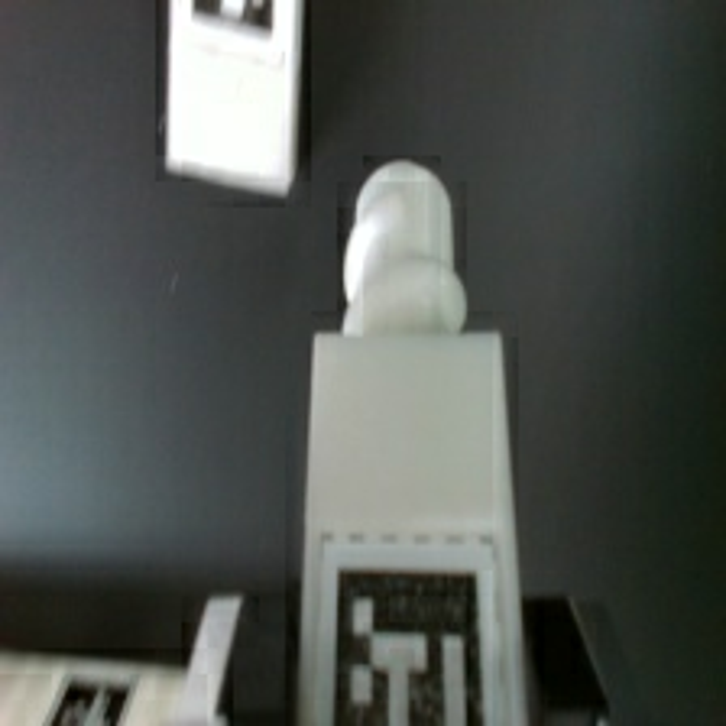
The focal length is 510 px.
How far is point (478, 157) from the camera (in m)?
0.167
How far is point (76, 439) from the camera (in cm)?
16.9
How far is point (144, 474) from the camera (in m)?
0.172
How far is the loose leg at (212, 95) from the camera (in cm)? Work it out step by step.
Physical size ≈ 3.2 cm
Edge pixels: (165, 93), (295, 99)
Size in pixels = √((295 − 165)² + (99 − 93)²) = 130 px
Distance = focal length × physical size ÷ size in pixels = 510 × 3.2 ÷ 130 = 12.6 cm
